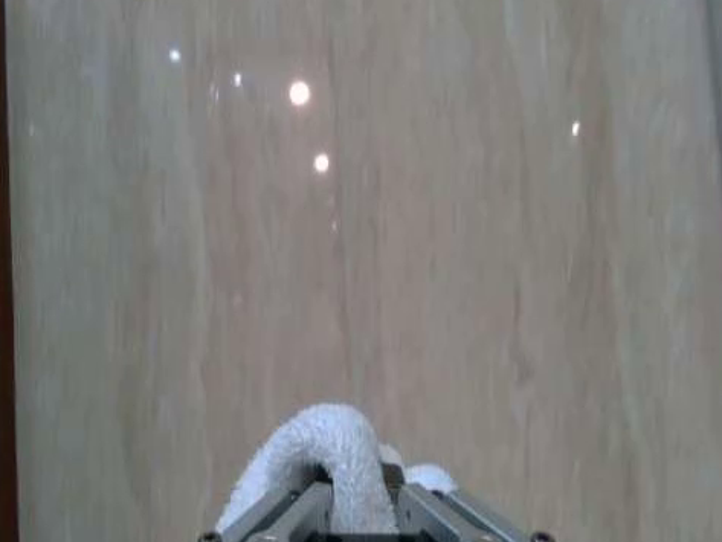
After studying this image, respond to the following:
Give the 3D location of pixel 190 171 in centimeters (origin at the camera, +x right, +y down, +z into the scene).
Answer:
(-12.2, -5.3, 35.1)

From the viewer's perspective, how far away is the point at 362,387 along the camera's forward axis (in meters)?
0.333

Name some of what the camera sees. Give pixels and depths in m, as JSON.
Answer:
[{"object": "towel", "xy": [322, 461], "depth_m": 0.167}]

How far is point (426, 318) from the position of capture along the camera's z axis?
337 millimetres

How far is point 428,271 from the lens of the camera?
0.341 meters

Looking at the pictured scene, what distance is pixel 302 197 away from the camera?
0.348 metres

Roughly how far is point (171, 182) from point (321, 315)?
5.08 inches

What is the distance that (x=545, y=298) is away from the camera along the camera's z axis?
0.338 metres

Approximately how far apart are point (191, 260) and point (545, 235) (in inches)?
9.56

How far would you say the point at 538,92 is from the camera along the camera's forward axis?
35.4cm

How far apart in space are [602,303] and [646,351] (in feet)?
0.119

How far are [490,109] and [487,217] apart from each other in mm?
57

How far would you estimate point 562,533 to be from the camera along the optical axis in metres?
0.320

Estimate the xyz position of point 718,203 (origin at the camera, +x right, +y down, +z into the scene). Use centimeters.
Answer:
(23.5, -3.2, 34.3)

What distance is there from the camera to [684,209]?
343mm
